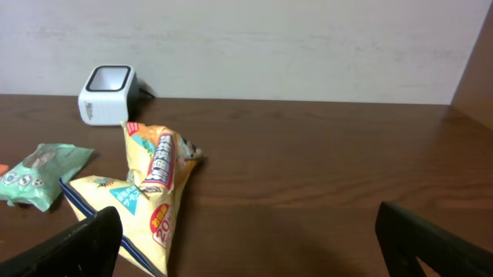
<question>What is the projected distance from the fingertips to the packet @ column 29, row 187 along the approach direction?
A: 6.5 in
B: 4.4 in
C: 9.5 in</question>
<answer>A: 6.5 in</answer>
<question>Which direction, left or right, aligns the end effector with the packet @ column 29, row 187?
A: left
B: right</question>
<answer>A: left</answer>
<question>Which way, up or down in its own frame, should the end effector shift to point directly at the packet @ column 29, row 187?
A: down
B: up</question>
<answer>A: down</answer>
